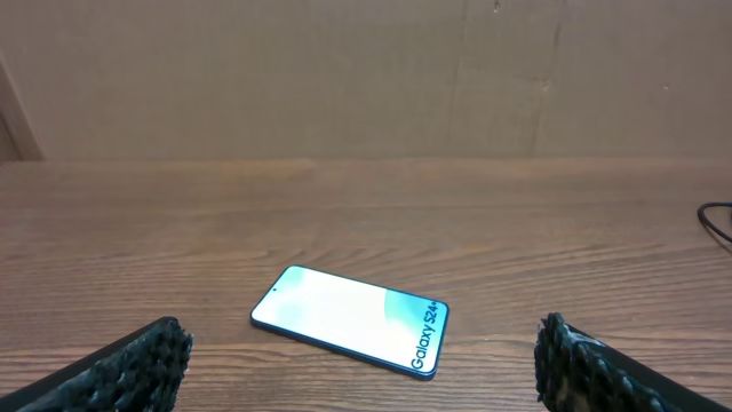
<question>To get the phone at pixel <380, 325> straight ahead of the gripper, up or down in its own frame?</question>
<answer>down</answer>
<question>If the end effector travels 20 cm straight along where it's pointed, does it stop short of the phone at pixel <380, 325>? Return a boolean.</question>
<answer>False</answer>
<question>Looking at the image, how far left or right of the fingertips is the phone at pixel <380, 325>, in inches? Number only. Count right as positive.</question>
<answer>0.4</answer>
